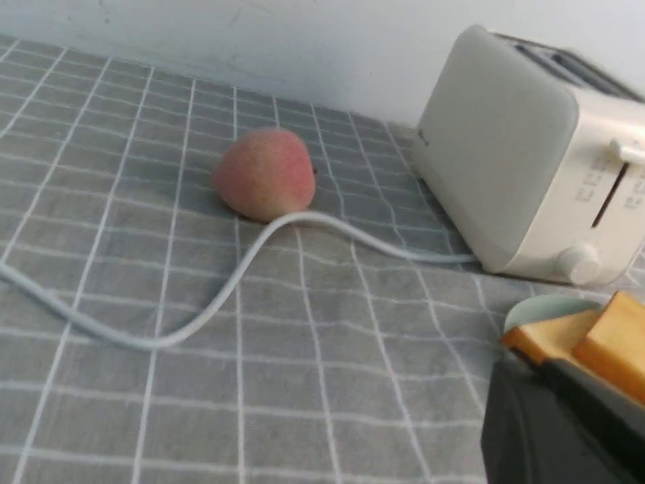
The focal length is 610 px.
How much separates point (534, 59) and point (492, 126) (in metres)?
0.07

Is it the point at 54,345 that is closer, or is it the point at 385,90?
the point at 54,345

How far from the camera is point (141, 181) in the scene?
470 mm

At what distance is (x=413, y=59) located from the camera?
29.52 inches

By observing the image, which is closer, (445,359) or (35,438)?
(35,438)

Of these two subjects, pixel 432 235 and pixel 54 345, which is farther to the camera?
pixel 432 235

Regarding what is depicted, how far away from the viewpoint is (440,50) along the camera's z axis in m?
0.75

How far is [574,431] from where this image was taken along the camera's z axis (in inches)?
3.63

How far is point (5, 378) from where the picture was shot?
0.28 metres

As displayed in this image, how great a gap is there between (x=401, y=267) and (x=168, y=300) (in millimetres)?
191

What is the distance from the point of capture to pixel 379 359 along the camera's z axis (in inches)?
14.89

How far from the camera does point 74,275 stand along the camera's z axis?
35.4 cm

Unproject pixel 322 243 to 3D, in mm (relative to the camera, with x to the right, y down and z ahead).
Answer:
(0, 1, 472)

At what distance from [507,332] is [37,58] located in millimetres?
515

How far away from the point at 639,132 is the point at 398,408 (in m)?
0.27

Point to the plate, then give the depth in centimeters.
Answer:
[539, 308], 46.6 centimeters

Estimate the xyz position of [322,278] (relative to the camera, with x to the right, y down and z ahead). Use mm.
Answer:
(0, 26, 434)

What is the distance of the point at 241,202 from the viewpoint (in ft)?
1.48
